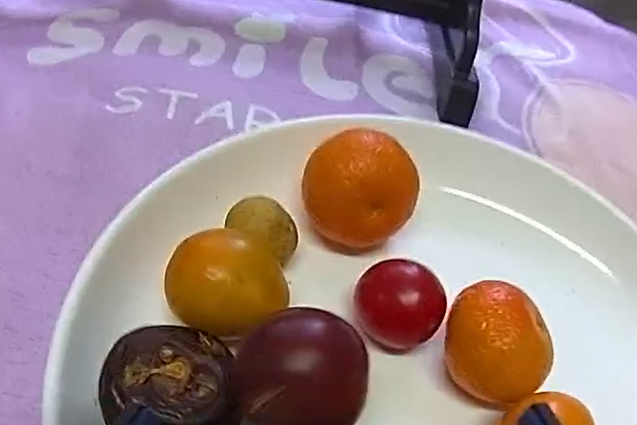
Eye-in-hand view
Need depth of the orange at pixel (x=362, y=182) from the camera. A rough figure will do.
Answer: 21 cm
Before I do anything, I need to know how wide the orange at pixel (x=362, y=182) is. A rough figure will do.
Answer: 4 cm
